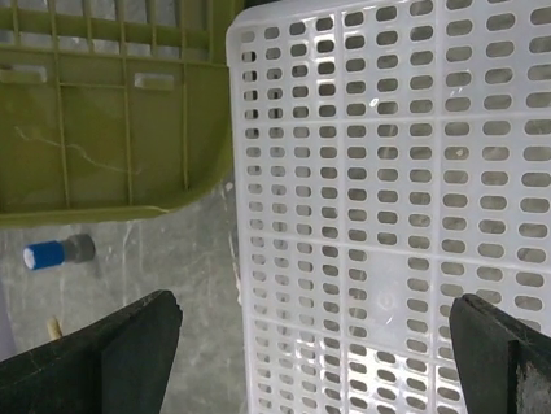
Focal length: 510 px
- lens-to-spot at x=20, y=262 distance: 727 mm
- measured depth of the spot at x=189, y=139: 343 mm
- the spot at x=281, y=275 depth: 271 mm
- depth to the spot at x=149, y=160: 329 mm
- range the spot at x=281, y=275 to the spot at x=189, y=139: 122 mm
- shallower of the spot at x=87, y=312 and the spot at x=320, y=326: The spot at x=320, y=326
